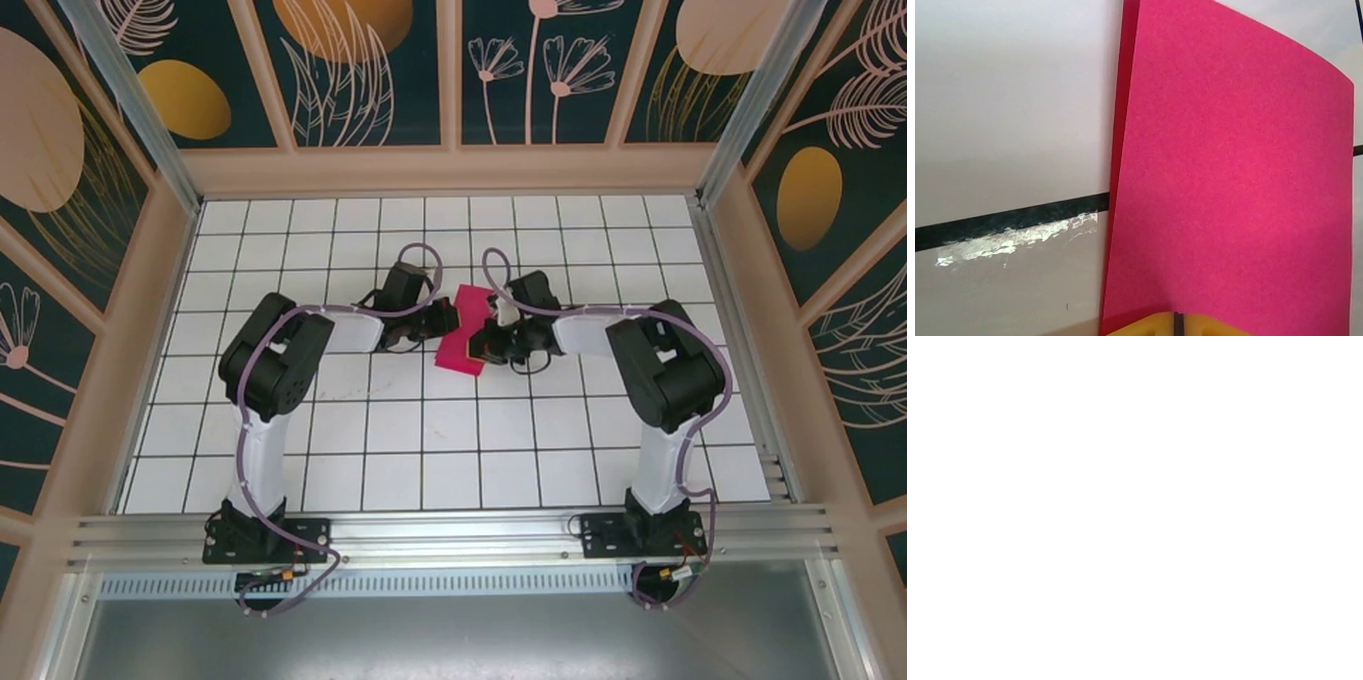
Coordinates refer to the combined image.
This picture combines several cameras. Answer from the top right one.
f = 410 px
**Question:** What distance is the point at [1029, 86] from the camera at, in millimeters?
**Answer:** 85 millimeters or so.

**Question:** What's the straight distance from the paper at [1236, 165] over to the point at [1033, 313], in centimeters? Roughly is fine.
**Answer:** About 7 centimeters apart.

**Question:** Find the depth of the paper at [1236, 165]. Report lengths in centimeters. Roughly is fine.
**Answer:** I'd say 11 centimeters.

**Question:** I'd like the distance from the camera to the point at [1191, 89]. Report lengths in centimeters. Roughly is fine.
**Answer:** It's about 11 centimeters away.

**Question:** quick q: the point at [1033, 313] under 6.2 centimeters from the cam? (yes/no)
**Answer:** no

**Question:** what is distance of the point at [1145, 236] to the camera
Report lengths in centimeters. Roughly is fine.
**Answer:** It's 10 centimeters away.

